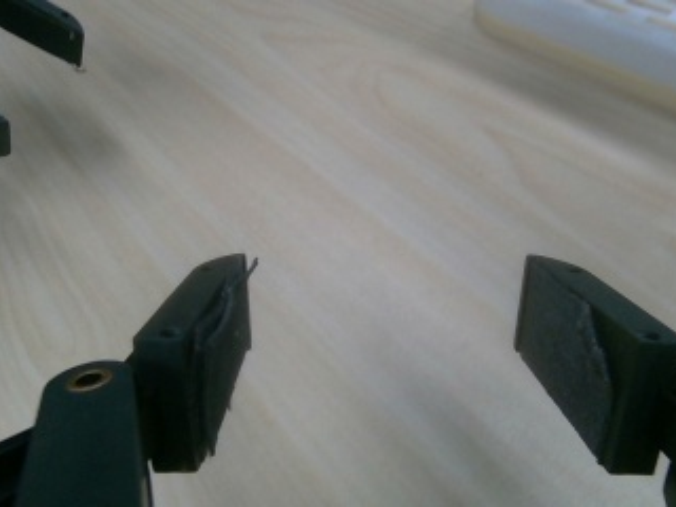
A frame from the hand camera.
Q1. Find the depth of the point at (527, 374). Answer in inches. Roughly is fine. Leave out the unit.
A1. 6

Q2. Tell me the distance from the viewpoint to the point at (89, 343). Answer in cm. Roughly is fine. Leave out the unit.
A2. 18

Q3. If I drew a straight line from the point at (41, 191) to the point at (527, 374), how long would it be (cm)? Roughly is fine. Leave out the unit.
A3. 24

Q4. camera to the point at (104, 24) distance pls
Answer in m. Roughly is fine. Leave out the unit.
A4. 0.32

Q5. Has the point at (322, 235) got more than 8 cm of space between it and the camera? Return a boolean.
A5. true

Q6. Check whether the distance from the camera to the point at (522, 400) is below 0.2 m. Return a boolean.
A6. true

